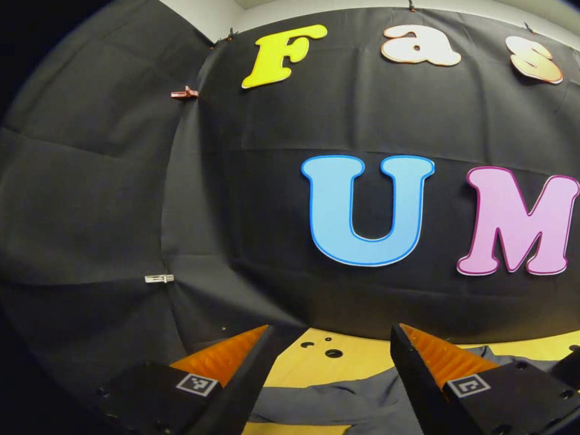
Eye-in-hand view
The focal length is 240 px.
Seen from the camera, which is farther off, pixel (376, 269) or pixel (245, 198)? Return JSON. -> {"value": "pixel (245, 198)"}
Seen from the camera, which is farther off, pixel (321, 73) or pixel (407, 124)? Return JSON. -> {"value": "pixel (321, 73)"}
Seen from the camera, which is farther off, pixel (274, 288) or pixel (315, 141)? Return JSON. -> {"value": "pixel (274, 288)"}
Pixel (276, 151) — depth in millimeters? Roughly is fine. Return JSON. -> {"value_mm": 666}
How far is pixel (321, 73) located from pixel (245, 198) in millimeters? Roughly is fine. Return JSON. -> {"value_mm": 493}
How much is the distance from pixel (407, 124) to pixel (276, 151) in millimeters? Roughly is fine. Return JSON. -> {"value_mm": 370}
